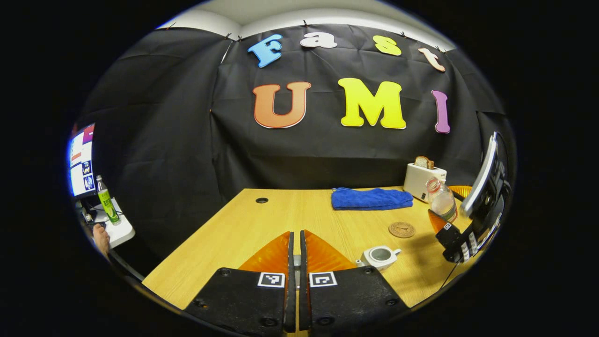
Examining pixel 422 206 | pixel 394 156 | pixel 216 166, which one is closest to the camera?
pixel 422 206

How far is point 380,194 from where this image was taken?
0.536 metres

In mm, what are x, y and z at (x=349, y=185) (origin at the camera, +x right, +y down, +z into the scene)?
(249, 81, 691)

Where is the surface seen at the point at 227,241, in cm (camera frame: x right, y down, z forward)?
(-17.3, 19.7, 30.2)

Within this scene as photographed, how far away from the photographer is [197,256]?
220 mm

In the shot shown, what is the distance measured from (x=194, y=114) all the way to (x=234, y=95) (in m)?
0.243

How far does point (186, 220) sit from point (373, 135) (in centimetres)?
100.8

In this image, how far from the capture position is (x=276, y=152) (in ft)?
2.260

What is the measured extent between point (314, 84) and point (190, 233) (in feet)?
3.465

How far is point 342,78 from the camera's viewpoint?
58.1 centimetres

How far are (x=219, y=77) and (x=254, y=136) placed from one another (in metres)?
0.513

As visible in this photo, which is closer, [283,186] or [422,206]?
[422,206]

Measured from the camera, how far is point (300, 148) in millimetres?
674

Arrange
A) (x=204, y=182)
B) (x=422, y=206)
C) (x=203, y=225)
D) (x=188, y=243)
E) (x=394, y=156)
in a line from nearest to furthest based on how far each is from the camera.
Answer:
(x=188, y=243), (x=203, y=225), (x=422, y=206), (x=394, y=156), (x=204, y=182)

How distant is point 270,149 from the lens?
69.0 centimetres

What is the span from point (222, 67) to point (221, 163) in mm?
694

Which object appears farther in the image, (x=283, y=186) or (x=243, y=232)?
(x=283, y=186)

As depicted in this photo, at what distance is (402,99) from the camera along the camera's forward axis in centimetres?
53.1

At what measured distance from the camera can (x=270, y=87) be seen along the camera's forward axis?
0.659m

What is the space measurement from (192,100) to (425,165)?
3.817ft

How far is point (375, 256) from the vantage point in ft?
0.686

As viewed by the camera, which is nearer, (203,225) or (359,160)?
(203,225)

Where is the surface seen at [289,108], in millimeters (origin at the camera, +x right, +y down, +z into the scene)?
(-38, -337, 660)
